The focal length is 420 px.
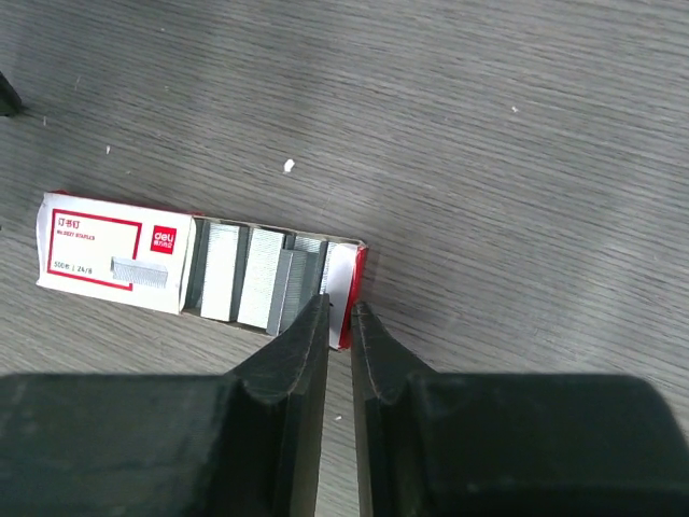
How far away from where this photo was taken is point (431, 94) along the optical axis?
0.484ft

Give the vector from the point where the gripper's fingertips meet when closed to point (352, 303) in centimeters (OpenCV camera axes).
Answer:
(0.5, -0.2, -0.2)

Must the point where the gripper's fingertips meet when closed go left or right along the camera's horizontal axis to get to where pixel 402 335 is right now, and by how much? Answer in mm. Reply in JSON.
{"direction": "right", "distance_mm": 23}

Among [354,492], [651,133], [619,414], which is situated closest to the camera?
[619,414]

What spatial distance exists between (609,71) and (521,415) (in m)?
0.15

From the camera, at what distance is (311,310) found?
12.9 cm

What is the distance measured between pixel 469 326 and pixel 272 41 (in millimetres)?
128

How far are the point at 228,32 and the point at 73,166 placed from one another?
0.09 metres

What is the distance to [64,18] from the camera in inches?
7.00

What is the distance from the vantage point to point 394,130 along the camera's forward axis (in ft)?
0.49

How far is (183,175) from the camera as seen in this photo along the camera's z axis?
0.17 m

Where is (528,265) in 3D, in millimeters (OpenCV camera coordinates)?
(62, 2, 143)

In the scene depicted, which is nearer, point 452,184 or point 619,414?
point 619,414

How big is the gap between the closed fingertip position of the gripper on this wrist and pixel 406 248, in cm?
3.3

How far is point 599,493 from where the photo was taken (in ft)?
0.10

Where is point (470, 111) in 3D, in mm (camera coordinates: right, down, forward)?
(43, -51, 145)

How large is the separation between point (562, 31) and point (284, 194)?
11.0 cm

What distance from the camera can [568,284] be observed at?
0.461ft

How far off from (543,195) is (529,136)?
0.067ft

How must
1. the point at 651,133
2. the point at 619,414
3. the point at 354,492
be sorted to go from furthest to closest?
the point at 354,492, the point at 651,133, the point at 619,414

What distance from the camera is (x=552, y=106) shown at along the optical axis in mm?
140

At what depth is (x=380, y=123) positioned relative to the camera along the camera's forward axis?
15.2cm

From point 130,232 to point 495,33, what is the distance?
5.92 inches

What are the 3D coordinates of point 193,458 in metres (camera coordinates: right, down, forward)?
(-0.012, 0.016, 0.033)

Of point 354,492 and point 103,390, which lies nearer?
point 103,390

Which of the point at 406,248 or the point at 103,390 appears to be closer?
the point at 103,390

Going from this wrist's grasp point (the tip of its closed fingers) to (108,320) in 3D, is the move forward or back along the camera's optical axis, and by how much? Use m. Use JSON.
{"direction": "forward", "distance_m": 0.029}
